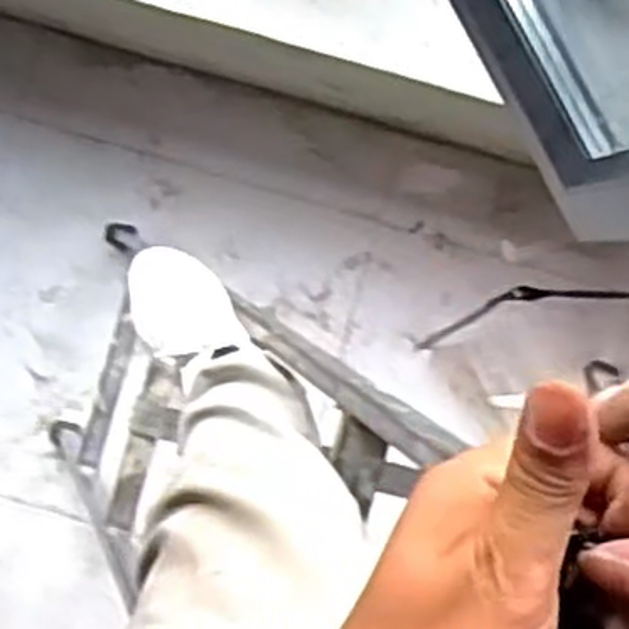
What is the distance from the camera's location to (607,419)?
1.156 ft

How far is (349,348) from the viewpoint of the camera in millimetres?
2444

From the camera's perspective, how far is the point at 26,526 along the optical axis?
2401 mm

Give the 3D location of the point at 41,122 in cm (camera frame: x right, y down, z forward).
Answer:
(-59.9, -42.2, 244.0)

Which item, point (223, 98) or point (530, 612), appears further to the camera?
point (223, 98)

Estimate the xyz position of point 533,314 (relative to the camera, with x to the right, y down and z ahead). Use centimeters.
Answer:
(46.4, -0.1, 245.4)

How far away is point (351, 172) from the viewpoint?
2429mm

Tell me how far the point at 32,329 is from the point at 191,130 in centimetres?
55.2

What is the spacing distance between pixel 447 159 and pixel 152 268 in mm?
1286

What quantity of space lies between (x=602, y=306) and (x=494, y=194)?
1.099ft

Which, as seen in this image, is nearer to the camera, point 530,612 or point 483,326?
point 530,612

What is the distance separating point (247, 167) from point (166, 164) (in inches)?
6.95

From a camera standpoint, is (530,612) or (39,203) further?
(39,203)

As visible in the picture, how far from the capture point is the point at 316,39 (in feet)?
6.149

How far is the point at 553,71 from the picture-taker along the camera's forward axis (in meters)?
1.070

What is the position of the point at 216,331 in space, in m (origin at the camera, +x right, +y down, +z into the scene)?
(-0.106, 0.018, 1.219)

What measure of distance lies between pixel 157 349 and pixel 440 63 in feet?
2.896

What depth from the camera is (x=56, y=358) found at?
238.6 centimetres

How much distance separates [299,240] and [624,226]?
1418 mm

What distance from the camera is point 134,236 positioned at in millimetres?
2361

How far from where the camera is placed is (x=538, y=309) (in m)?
2.456
